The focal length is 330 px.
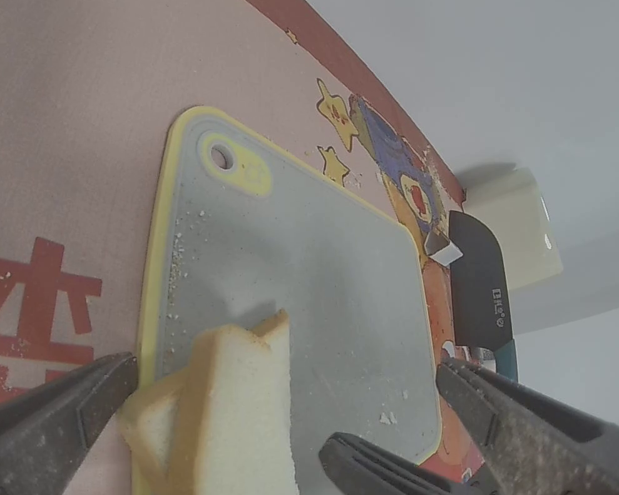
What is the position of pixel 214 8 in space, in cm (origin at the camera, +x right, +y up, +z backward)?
(-5.8, 15.1, -16.9)

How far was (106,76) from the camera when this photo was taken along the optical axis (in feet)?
0.342

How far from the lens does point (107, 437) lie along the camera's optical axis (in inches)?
3.13

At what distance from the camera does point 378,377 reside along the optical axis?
20.5 centimetres

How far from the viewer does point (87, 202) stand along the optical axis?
0.092 metres

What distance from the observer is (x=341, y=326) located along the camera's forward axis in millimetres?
189

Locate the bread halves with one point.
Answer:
[226, 458]

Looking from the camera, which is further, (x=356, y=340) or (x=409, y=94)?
(x=409, y=94)

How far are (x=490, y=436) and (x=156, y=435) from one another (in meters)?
0.091

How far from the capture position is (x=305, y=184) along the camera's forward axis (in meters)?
0.190

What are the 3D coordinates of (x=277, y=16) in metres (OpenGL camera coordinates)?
(-0.023, 0.192, -0.234)

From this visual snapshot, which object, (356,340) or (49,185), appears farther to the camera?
(356,340)

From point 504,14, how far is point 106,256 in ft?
1.583

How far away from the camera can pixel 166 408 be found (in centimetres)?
8.6

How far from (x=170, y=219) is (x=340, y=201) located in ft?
0.422

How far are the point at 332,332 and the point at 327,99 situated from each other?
0.615 feet

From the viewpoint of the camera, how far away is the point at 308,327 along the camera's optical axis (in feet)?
0.527

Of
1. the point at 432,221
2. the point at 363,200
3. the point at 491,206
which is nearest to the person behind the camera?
the point at 363,200
